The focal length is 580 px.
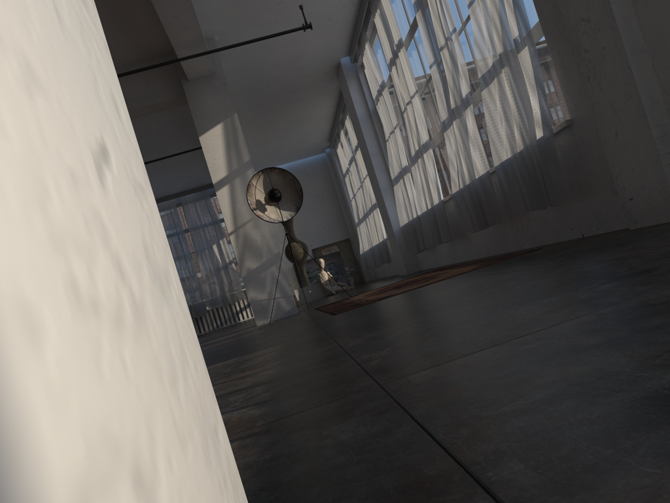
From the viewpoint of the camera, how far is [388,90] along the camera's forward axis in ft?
29.9

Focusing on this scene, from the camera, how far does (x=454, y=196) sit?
6.48m

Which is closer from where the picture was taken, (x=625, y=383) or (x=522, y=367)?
(x=625, y=383)

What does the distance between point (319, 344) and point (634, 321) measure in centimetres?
164

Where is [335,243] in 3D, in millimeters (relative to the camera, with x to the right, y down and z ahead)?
(-695, -592, 16975)

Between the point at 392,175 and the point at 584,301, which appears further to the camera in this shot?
the point at 392,175

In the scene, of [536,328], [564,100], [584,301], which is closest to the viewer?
[536,328]

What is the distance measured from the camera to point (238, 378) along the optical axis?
7.29ft

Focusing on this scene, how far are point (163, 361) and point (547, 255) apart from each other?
12.4ft

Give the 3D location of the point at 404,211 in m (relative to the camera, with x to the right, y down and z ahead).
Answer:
(0.73, -0.85, 9.45)

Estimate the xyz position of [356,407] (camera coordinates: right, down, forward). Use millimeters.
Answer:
(-6, 274, 1106)

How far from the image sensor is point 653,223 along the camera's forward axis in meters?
3.45

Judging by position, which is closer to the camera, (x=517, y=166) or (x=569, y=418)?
(x=569, y=418)

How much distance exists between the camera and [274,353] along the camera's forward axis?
280 centimetres

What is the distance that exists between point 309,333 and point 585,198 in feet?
7.66

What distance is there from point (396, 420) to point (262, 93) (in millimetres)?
10491

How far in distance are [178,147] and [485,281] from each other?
10453 mm

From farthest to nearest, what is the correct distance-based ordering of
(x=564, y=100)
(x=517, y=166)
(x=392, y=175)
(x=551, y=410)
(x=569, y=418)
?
(x=392, y=175) → (x=517, y=166) → (x=564, y=100) → (x=551, y=410) → (x=569, y=418)

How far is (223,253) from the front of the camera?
16.3m

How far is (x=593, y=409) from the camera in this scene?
70 centimetres

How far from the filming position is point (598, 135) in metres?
3.93

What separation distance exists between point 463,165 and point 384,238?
6.36 m

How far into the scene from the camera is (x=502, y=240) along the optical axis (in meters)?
6.12
